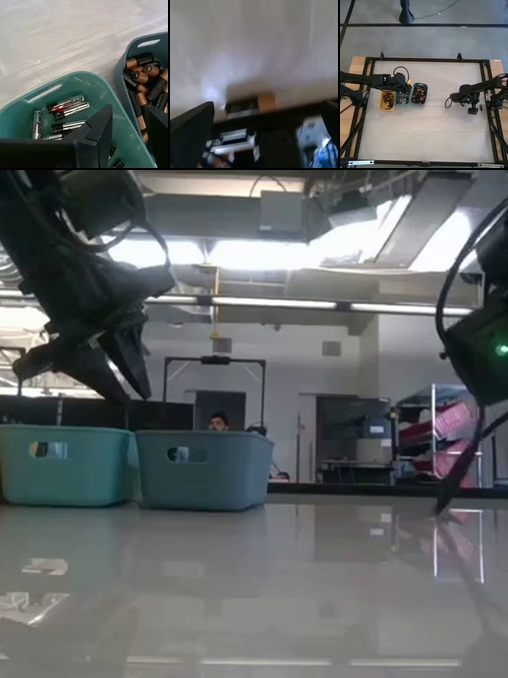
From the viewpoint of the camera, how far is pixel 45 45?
199 mm

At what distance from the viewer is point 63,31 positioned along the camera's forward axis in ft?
0.676

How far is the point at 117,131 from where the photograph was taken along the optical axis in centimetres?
16.0

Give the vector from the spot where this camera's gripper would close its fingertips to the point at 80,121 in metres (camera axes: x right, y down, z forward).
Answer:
(-0.033, 0.022, 0.067)

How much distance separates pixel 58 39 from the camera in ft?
0.665

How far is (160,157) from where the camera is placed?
0.069 m

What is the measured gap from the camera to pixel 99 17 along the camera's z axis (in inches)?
8.65

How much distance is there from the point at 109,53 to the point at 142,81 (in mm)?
61

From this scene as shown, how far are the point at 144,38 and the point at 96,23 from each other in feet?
0.281

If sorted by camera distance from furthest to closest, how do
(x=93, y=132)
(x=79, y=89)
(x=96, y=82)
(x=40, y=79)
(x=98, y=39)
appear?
(x=98, y=39)
(x=40, y=79)
(x=79, y=89)
(x=96, y=82)
(x=93, y=132)

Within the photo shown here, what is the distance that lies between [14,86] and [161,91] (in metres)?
0.179

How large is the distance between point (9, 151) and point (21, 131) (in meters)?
0.128

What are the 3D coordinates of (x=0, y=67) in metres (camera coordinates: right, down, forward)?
(-0.091, -0.018, 0.185)

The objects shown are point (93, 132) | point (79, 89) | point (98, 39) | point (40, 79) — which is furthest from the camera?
point (98, 39)

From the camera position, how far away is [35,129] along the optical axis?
16.0 centimetres

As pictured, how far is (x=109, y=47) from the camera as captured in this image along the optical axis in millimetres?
214

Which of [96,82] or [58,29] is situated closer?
[96,82]

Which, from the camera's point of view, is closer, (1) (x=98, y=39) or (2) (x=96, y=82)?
(2) (x=96, y=82)

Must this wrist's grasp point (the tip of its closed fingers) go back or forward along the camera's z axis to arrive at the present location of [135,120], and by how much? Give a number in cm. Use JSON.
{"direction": "forward", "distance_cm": 5.3}

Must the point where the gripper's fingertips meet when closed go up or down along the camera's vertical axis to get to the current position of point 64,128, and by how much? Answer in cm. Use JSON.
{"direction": "down", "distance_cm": 2.7}

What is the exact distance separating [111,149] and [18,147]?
0.162 metres

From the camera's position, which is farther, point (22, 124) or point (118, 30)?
point (118, 30)

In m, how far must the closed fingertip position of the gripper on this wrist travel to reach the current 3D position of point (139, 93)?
0.091

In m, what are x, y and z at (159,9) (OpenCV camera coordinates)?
(0.130, -0.130, 0.245)

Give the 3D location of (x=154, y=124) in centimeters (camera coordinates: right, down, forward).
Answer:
(3.8, 2.2, 7.7)

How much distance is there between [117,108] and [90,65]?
8.4cm

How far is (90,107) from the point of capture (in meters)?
0.186
